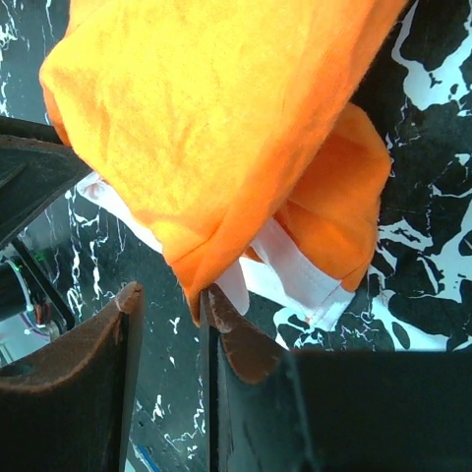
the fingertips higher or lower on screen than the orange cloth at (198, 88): lower
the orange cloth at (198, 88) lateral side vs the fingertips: right
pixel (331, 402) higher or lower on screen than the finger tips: lower
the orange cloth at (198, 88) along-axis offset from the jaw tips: 1.3in
